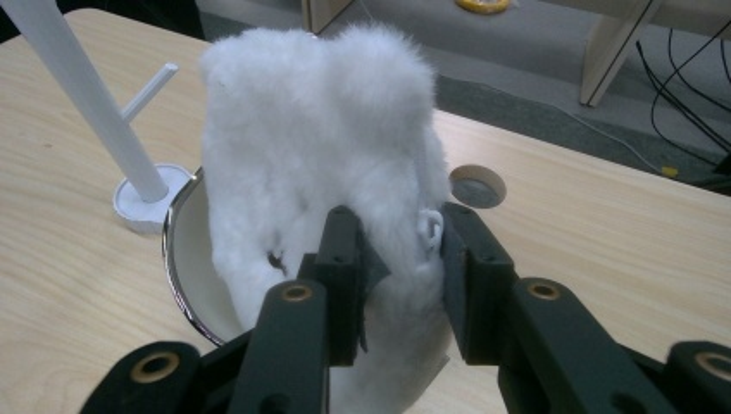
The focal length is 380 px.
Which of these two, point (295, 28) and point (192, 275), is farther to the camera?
point (295, 28)

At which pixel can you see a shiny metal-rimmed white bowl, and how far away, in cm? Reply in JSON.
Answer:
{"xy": [185, 259], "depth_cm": 18.4}

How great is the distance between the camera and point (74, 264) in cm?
26.2

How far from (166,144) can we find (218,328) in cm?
22.8

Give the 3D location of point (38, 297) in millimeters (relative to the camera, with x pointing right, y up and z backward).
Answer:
(-216, -60, -247)

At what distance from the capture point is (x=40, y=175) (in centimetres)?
31.0

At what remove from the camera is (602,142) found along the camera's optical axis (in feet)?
4.251

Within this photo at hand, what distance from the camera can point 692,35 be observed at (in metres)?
1.648

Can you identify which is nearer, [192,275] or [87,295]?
[192,275]

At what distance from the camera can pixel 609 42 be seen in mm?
1307

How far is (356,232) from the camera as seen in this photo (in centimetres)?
8.8

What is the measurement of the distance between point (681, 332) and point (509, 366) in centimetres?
26.2

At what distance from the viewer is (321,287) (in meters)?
0.070

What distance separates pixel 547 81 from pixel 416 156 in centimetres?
166.9

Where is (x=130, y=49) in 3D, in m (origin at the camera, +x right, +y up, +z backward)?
(-0.272, 0.183, -0.430)

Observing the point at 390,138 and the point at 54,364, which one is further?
the point at 54,364

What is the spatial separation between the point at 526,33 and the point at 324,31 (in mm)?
941

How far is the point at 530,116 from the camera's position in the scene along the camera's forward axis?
4.520 feet
